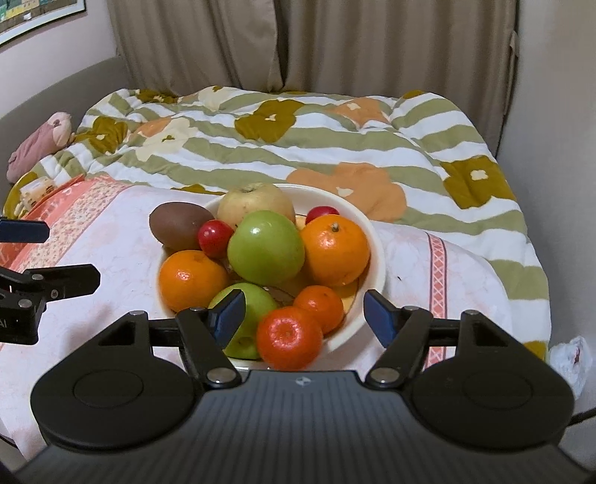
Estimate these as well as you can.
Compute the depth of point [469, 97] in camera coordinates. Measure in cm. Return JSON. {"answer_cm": 98}
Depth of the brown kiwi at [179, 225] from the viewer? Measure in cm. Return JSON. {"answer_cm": 22}
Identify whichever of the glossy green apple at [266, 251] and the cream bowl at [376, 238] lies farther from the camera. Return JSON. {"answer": "cream bowl"}
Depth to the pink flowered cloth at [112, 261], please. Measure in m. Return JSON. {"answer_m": 0.27}
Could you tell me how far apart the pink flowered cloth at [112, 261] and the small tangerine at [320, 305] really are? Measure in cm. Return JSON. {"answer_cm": 25}
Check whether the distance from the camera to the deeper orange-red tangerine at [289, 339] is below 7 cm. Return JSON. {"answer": false}
